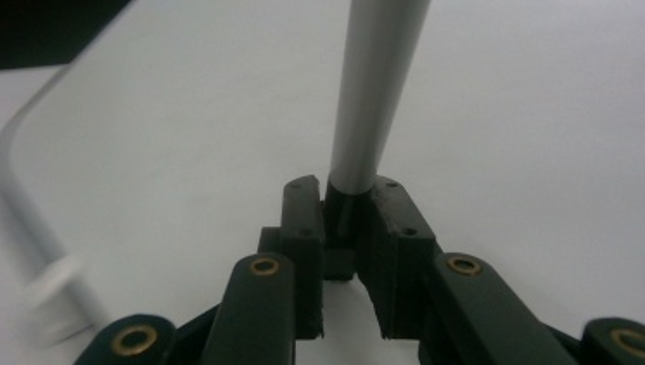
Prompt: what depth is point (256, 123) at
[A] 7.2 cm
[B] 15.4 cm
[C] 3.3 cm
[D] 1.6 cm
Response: B

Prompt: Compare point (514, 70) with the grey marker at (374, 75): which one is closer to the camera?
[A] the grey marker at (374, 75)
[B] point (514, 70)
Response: A

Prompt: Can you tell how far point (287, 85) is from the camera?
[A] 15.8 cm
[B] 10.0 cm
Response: A

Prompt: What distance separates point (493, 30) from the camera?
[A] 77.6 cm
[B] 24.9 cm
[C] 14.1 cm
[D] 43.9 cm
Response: C

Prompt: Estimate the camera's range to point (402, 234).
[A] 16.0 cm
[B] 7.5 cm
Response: B

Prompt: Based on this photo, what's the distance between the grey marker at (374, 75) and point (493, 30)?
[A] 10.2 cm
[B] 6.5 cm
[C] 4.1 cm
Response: A

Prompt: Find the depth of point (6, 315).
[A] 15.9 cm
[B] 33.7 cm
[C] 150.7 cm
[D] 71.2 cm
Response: A

